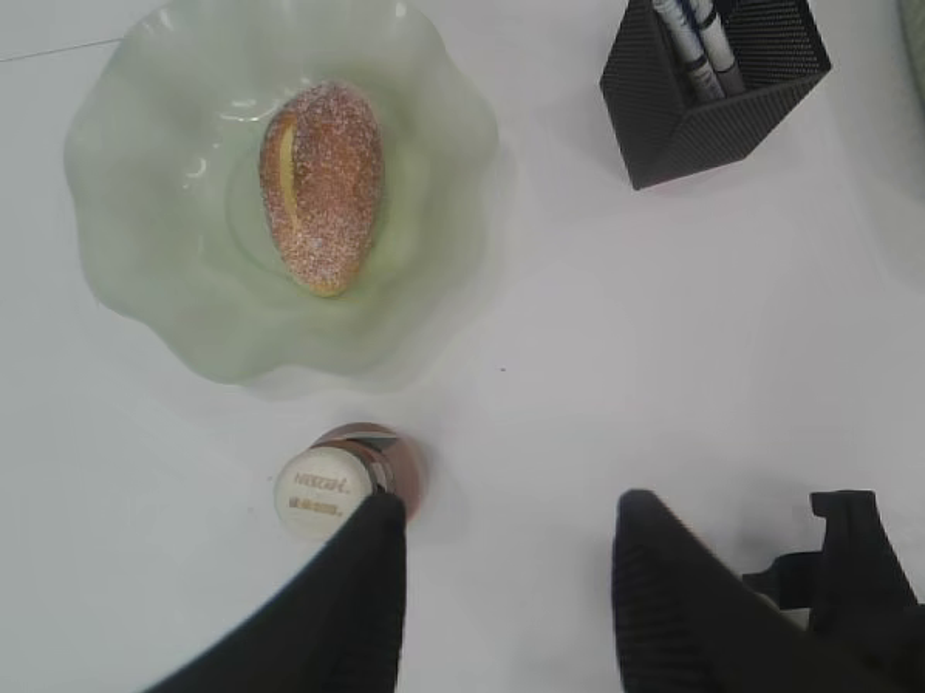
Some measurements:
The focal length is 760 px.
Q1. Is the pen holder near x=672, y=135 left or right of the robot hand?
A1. right

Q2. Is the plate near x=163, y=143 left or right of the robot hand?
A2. left

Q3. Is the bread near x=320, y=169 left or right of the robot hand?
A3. left

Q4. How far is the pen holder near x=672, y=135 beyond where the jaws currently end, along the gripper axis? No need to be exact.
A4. 29cm

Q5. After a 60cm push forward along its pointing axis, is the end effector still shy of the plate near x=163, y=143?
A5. nope

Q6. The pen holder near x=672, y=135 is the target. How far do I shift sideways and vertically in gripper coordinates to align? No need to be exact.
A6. right by 8cm, then up by 4cm

